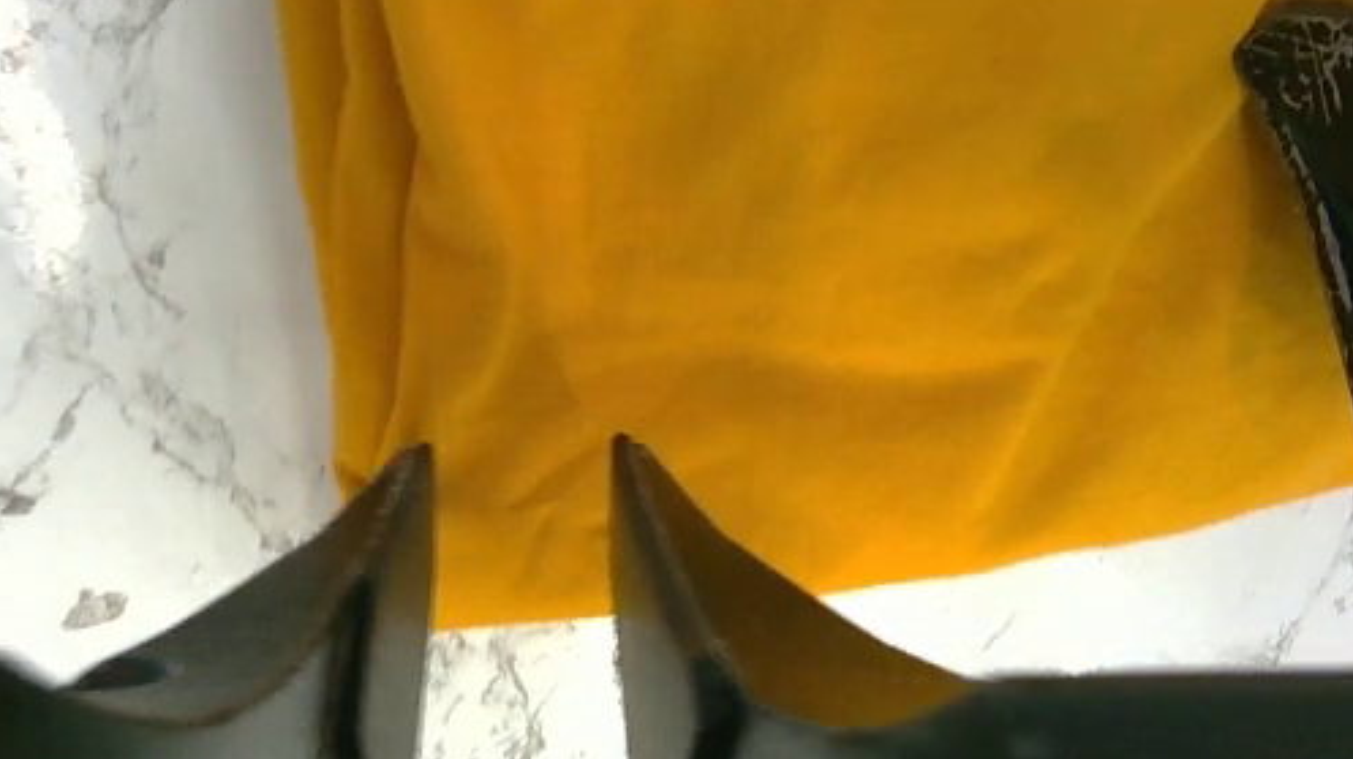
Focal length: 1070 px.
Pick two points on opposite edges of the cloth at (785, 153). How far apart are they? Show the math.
Real size ≈ 15.1 cm
Edges: (300, 153), (1272, 153)
Size in the image = 1272 - 300 = 972 px
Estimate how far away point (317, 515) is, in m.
0.18
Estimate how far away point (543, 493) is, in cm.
16.4
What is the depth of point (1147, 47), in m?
0.15
